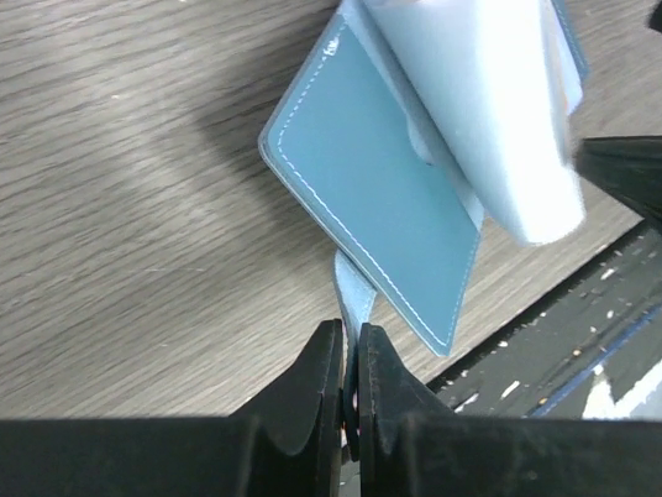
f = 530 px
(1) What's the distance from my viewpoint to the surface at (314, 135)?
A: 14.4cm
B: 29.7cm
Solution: A
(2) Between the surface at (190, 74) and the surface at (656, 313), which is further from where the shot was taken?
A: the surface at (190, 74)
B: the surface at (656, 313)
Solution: B
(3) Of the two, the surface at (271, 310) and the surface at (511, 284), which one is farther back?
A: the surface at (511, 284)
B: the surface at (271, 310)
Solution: A
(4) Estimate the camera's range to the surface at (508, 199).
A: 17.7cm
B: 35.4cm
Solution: A
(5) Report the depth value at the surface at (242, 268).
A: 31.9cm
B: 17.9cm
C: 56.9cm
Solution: B
